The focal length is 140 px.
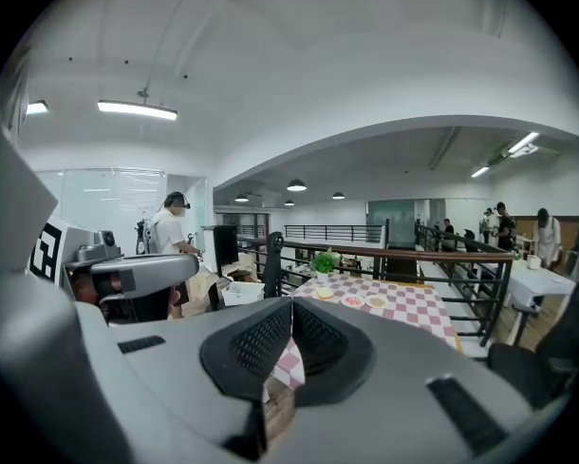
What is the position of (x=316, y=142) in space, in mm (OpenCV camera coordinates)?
(304, -1015, 1445)

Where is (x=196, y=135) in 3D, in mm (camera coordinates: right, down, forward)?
(-2198, -2262, 2657)

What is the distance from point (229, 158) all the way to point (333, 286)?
306.2cm

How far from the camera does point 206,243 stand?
4.463ft

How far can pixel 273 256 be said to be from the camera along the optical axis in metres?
1.25

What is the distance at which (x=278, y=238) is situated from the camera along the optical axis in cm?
129.3

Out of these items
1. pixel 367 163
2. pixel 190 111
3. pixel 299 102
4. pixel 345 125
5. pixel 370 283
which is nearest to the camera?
pixel 370 283

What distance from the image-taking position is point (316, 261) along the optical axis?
110.7cm

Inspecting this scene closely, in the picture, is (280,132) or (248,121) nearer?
(280,132)

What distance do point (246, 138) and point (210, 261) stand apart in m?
2.24

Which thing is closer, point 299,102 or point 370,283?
point 370,283

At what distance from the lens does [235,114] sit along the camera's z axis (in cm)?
252.8

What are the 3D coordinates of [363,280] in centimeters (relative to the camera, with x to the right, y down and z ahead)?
(63.0, 41.5, 112.1)

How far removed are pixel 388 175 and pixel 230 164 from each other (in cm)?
602.2

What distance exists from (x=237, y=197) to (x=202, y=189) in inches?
97.01

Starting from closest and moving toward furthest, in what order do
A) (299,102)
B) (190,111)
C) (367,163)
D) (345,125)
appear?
(345,125) < (299,102) < (190,111) < (367,163)

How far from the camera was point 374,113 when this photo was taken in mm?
990

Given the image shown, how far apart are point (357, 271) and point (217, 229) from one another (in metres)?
1.39

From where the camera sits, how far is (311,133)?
4.748 ft

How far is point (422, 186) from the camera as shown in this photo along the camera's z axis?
4349mm

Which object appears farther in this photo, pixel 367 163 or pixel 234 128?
pixel 367 163

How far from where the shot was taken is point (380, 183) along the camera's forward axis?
537.3 cm

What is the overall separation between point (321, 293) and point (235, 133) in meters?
3.23
